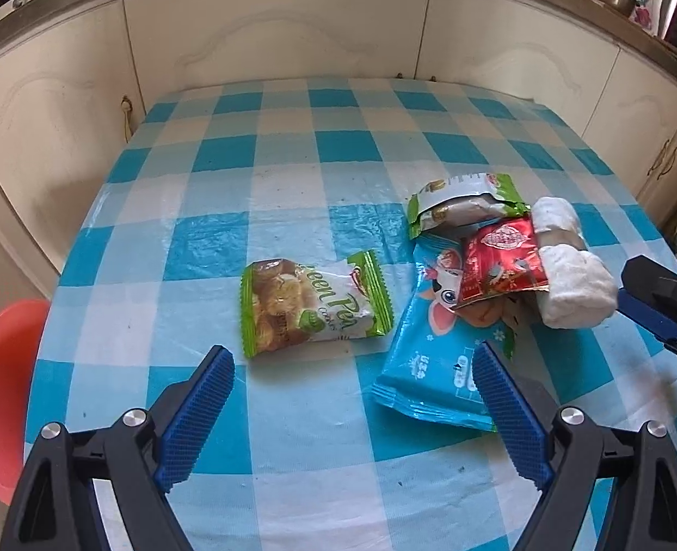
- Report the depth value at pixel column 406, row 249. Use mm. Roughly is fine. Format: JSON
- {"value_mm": 216}
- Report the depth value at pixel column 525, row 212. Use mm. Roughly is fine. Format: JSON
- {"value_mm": 183}
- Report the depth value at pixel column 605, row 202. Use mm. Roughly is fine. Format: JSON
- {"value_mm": 277}
